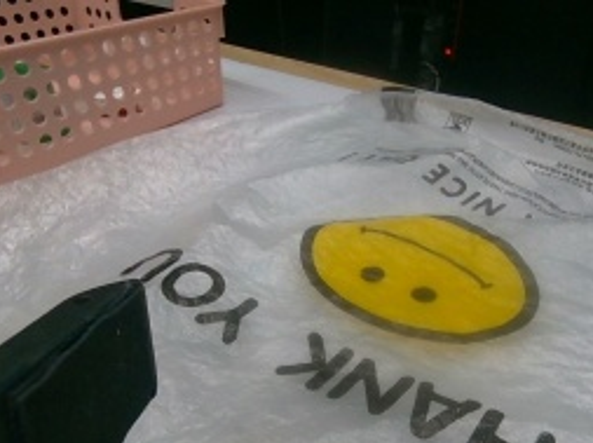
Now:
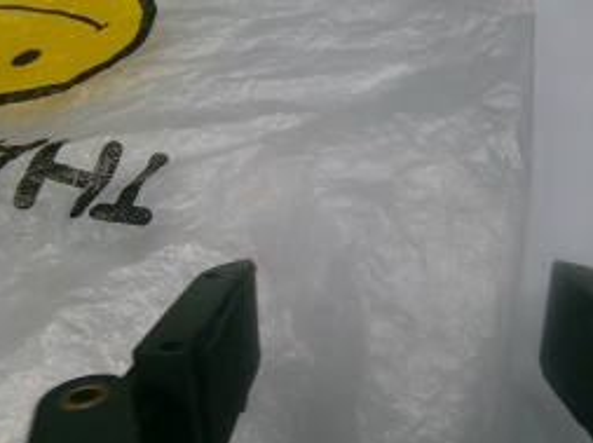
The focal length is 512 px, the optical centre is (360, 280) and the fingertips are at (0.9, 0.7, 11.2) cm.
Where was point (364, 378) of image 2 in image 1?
out of view
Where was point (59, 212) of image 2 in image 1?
out of view
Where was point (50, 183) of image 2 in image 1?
out of view
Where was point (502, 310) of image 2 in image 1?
out of view
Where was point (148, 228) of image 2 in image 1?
out of view
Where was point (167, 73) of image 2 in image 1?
[565, 363]
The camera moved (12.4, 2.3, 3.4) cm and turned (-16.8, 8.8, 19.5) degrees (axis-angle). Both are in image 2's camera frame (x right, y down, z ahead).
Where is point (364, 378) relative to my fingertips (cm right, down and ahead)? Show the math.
In image 1: out of view, so can't triangulate
Depth ~ 11.8 cm
Right of the camera = (x - centre x) * depth / focal length = (364 - 360) * 11.8 / 512 = 0.1 cm
Down from the camera = (y - centre y) * depth / focal length = (378 - 280) * 11.8 / 512 = 2.3 cm
Offset = (right, down, depth) - fingertips = (0.1, 2.3, 11.8) - (0.9, 0.7, 11.2) = (-0.8, 1.6, 0.6) cm
Would closing now pinch that exact spot? maybe
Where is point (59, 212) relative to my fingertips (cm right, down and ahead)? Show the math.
In image 1: out of view, so can't triangulate
Depth ~ 15.6 cm
Right of the camera = (x - centre x) * depth / focal length = (59 - 360) * 15.6 / 512 = -9.2 cm
Down from the camera = (y - centre y) * depth / focal length = (212 - 280) * 15.6 / 512 = -2.1 cm
Offset = (right, down, depth) - fingertips = (-9.2, -2.1, 15.6) - (0.9, 0.7, 11.2) = (-10.1, -2.8, 4.4) cm
Would closing now pinch that exact spot? no
